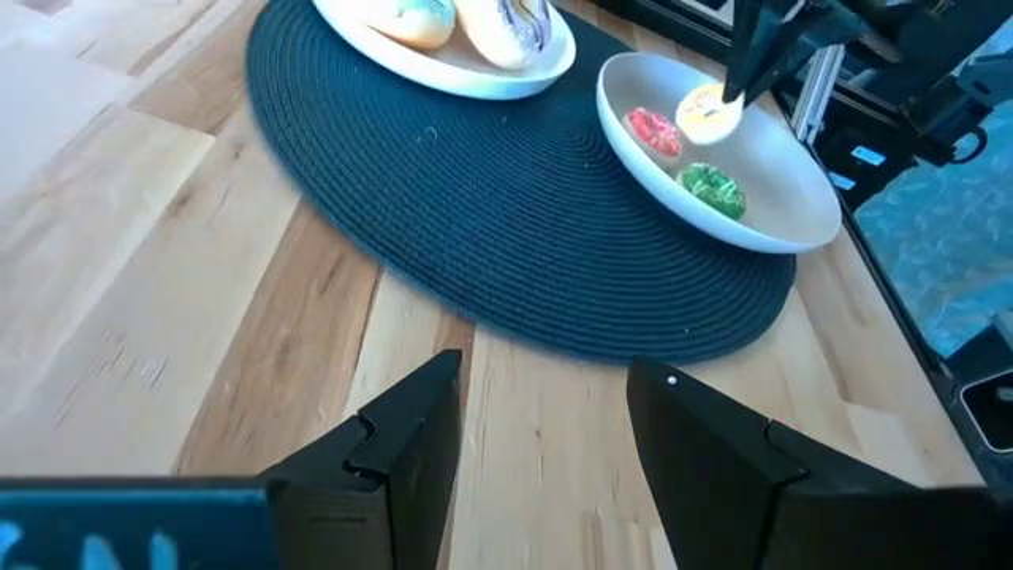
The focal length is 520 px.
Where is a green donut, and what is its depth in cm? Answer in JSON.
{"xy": [705, 181], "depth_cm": 33.5}
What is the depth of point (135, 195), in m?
0.201
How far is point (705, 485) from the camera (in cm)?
7.6
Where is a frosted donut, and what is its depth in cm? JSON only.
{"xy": [523, 37], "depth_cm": 33.8}
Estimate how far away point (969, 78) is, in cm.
61.0
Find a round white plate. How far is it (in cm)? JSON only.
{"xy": [448, 68], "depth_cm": 30.2}
